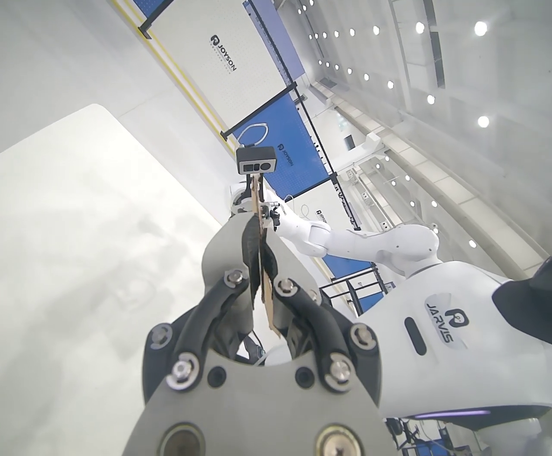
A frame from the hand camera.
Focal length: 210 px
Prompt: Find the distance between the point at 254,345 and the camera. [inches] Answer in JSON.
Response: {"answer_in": 42.0}

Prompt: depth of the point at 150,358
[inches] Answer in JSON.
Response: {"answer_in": 2.6}

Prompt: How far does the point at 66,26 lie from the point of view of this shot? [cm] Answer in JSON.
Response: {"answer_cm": 123.3}

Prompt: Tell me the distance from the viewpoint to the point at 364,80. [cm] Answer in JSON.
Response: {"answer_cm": 524.4}

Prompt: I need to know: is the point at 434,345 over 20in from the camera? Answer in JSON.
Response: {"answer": false}

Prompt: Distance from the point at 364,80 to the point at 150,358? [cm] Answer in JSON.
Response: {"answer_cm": 710.7}

